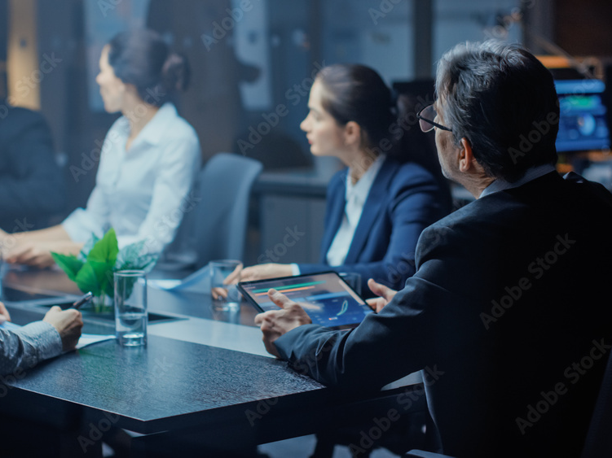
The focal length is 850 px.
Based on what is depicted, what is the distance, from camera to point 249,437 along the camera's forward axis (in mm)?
1299

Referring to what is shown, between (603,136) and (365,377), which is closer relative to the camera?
(365,377)

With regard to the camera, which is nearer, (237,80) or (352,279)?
(352,279)

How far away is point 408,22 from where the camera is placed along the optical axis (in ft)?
18.2

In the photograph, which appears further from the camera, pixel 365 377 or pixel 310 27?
pixel 310 27

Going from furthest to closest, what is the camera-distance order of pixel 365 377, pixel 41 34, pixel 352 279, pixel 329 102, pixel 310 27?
pixel 310 27 → pixel 41 34 → pixel 329 102 → pixel 352 279 → pixel 365 377

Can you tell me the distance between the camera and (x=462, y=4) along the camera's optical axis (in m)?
5.91

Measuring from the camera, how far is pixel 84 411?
1.28m

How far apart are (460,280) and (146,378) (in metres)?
0.55

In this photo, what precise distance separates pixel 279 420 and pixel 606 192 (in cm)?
66

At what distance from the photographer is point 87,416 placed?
1.28m

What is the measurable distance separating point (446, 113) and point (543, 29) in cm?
549

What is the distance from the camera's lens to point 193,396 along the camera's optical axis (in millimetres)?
1302

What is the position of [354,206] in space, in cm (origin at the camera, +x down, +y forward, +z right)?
(-7, 256, 14)

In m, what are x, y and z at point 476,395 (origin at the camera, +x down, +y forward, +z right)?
(0.24, 1.24, 0.25)

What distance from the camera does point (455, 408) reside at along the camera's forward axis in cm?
125

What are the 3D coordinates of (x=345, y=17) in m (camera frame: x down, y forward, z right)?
(-1.32, 5.32, 0.24)

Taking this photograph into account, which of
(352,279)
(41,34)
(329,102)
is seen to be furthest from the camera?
(41,34)

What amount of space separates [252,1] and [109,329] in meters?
3.50

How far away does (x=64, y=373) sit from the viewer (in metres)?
1.46

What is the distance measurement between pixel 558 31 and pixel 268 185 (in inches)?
123

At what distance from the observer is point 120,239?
10.7ft

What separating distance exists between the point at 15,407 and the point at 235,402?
0.41 meters
